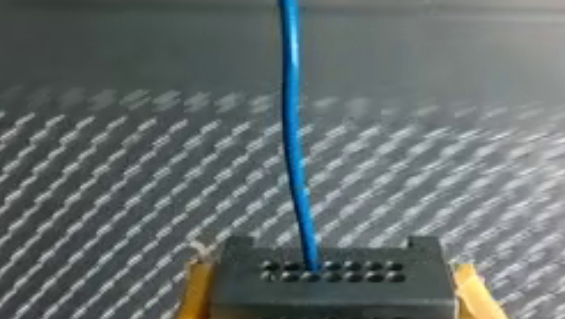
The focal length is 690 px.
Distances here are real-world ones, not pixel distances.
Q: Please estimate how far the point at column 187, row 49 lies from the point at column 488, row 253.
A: Around 226 millimetres.
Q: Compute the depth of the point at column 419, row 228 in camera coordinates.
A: Around 432 millimetres.
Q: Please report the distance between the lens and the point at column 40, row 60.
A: Around 443 millimetres.
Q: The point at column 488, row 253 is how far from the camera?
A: Around 429 millimetres.
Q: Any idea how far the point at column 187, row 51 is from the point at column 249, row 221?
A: Around 113 millimetres.
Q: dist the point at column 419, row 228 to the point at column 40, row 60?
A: Around 259 millimetres.
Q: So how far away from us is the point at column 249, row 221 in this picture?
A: Around 447 millimetres.
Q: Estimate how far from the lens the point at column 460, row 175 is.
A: Around 420 millimetres.
